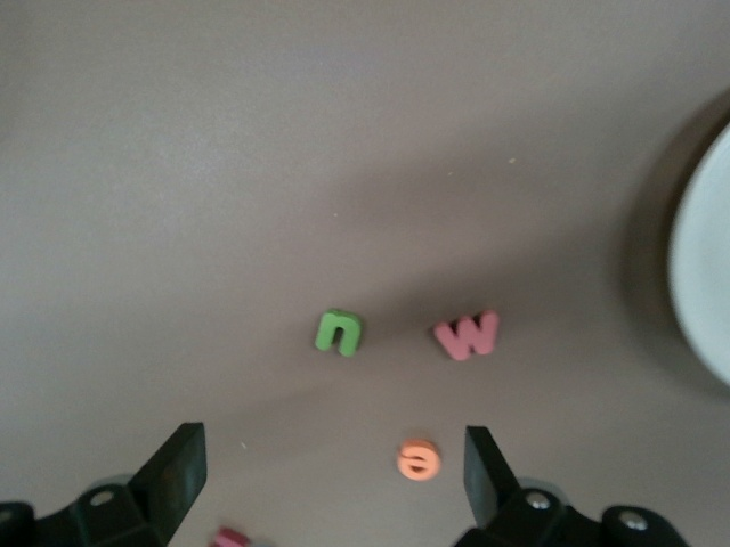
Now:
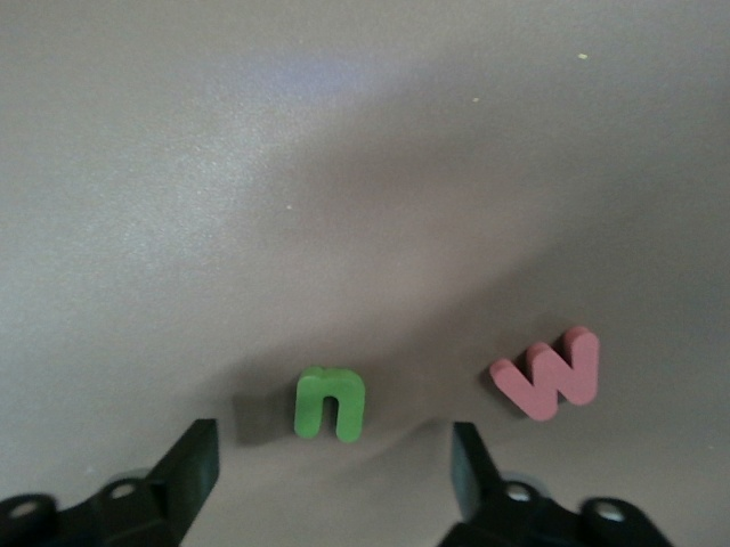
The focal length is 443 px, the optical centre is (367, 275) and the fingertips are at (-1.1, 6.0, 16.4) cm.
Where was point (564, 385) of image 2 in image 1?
[474, 342]
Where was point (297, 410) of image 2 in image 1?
[319, 333]
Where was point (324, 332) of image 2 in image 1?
[342, 289]
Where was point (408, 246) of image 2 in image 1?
[401, 247]
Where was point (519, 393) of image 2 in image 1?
[448, 342]
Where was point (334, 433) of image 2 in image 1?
[338, 349]
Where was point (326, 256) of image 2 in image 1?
[352, 246]
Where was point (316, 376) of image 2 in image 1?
[333, 314]
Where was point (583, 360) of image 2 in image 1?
[488, 329]
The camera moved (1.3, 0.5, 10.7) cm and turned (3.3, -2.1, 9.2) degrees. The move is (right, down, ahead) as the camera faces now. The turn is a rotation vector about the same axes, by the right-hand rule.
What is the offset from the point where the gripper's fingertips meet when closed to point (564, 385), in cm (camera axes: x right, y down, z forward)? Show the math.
In image 1: (474, 342)
Lens distortion: small
Corrected for the turn = (474, 342) rotated by (-3.3, 2.1, -9.2) degrees = (504, 349)
Parallax in x = 504 - 564 = -60 px
Pixels from centre = 504 - 367 = 137 px
Depth = (focal length · move right - pixels from centre · move ahead) / parallax = (443 · 1.3 - 137 · 10.7) / (-60) = (575.9 - 1465.9) / (-60) = -890 / (-60) = 14.8 cm
Right of the camera = (x - centre x) · depth / focal length = (564 - 367) · 14.8 / 443 = 6.6 cm
Down from the camera = (y - centre y) · depth / focal length = (385 - 275) · 14.8 / 443 = 3.7 cm
From the fingertips = (right, down, depth) - fingertips = (6.6, 3.7, 14.8) - (-1.1, 6.0, 16.4) = (7.7, -2.3, -1.6) cm
Is that point where the fingertips would close? no
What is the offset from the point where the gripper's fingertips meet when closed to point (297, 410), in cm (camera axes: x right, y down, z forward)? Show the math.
In image 1: (319, 333)
Lens distortion: small
Corrected for the turn = (319, 333) rotated by (-3.3, 2.1, -9.2) degrees = (347, 365)
Parallax in x = 347 - 297 = 50 px
Pixels from centre = 347 - 367 = -20 px
Depth = (focal length · move right - pixels from centre · move ahead) / parallax = (443 · 1.3 - (-20) · 10.7) / 50 = (575.9 - (-214)) / 50 = 789.9 / 50 = 15.8 cm
Right of the camera = (x - centre x) · depth / focal length = (297 - 367) · 15.8 / 443 = -2.5 cm
Down from the camera = (y - centre y) · depth / focal length = (410 - 275) · 15.8 / 443 = 4.8 cm
From the fingertips = (right, down, depth) - fingertips = (-2.5, 4.8, 15.8) - (-1.1, 6.0, 16.4) = (-1.4, -1.2, -0.6) cm
Is that point where the fingertips would close? maybe
